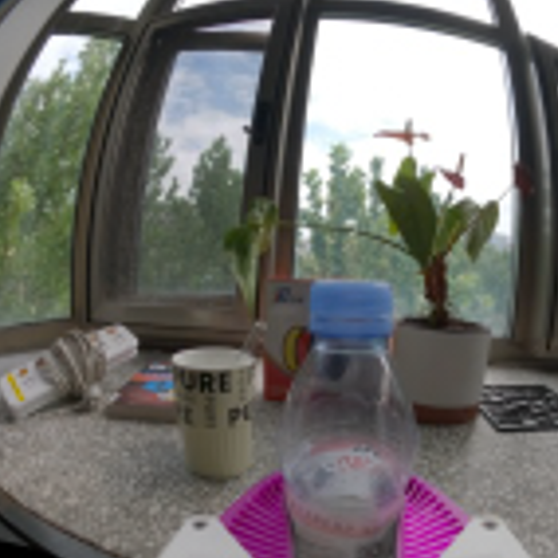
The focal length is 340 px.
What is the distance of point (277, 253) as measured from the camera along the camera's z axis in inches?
34.97

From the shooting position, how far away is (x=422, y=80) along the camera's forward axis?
0.852m

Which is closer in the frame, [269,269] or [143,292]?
[269,269]

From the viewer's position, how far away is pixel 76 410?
1.546 feet

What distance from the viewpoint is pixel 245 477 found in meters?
0.331

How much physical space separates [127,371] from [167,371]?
12.5cm

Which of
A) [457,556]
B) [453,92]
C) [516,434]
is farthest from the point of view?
[453,92]

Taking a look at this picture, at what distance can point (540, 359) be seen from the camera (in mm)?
754

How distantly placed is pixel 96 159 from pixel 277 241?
0.642 meters

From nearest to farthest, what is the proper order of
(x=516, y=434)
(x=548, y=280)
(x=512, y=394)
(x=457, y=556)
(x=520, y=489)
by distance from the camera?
(x=457, y=556)
(x=520, y=489)
(x=516, y=434)
(x=512, y=394)
(x=548, y=280)

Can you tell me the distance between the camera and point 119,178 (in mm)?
952

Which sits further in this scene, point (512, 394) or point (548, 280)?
point (548, 280)

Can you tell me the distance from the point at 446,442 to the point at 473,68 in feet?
3.602

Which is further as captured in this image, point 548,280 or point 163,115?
point 163,115

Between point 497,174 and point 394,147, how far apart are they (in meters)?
0.313

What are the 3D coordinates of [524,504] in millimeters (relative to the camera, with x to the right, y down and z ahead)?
(245, 226, 225)

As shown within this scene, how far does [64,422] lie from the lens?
421 millimetres

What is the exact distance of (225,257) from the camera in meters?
0.918

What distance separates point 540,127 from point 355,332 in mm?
1047

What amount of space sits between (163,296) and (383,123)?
0.782 metres

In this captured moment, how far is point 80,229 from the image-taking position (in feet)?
2.976

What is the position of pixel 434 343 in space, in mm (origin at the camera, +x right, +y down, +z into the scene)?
(226, 91, 460)

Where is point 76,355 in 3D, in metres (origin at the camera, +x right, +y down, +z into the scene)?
(-0.355, 0.110, 0.503)
